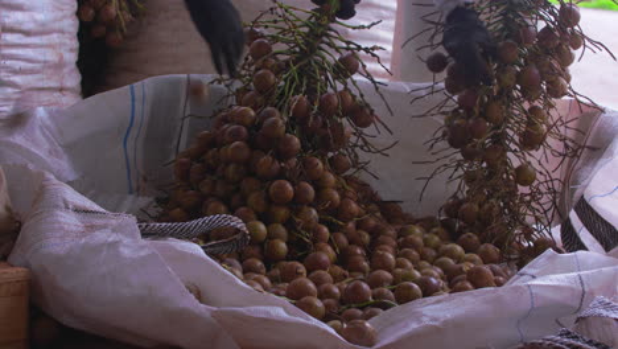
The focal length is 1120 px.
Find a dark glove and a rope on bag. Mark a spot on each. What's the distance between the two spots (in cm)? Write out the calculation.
Dark glove: at (469, 44), depth ≈ 180.6 cm
Rope on bag: at (201, 230), depth ≈ 156.6 cm
Difference in the image plane ≈ 50.1 cm
Depth difference = 180.6 − 156.6 = 24.0 cm
Distance = √(difference in the image plane² + depth difference²) = √(50.1² + 24.0²) = 55.6 cm
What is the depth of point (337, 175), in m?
1.836
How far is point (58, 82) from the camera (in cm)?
211.8
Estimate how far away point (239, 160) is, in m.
1.750
